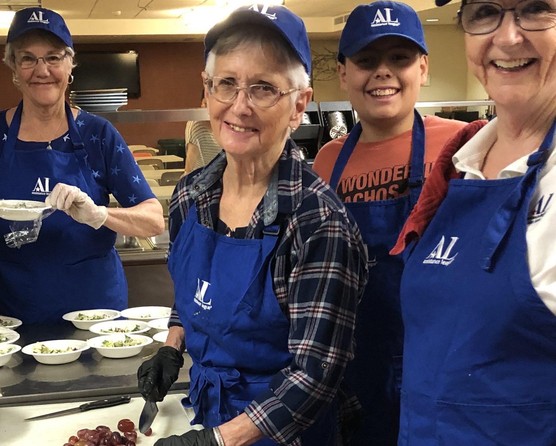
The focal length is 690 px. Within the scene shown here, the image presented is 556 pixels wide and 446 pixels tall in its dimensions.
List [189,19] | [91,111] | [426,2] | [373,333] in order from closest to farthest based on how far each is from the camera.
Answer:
[373,333], [91,111], [426,2], [189,19]

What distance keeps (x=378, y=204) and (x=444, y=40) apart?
13.5 m

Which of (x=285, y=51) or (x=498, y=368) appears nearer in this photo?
(x=498, y=368)

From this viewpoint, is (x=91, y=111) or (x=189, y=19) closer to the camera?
(x=91, y=111)

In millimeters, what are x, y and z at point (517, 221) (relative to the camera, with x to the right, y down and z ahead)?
(377, -2, 1088)

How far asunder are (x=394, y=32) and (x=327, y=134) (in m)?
2.26

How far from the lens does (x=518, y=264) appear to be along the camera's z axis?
106 cm

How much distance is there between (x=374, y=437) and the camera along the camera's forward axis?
1.98m

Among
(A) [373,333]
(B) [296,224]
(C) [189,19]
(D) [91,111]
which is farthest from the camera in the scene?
(C) [189,19]

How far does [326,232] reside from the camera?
138 centimetres

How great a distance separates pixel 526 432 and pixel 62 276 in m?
1.83

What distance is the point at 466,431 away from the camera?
3.81ft

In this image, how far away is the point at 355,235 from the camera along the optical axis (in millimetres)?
1438

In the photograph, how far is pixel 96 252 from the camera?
254 cm

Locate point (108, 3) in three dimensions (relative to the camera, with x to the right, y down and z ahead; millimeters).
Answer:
(-2636, -3415, 10767)

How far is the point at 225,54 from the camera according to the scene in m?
1.45

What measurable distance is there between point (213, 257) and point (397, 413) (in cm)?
80

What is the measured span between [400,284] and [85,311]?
119 centimetres

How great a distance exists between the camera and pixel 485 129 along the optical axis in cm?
134

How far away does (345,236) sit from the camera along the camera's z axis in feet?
4.57

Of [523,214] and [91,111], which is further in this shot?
[91,111]

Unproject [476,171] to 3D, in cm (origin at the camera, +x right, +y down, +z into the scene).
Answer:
(36, -9, 126)

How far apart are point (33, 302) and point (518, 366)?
6.18ft
